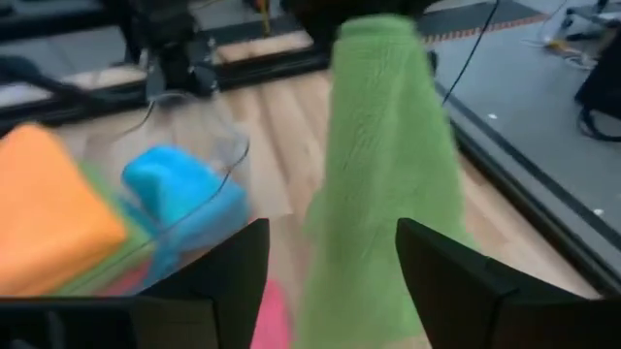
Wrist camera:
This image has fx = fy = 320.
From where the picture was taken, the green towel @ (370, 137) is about 15 cm away.
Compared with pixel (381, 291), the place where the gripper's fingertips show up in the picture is higher.
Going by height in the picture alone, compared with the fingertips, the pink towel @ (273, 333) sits lower.
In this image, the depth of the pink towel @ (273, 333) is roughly 29 cm.
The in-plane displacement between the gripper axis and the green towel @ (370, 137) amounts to 2 cm to the right and 2 cm up.
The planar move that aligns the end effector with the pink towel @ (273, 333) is 4 cm to the left and 18 cm down.
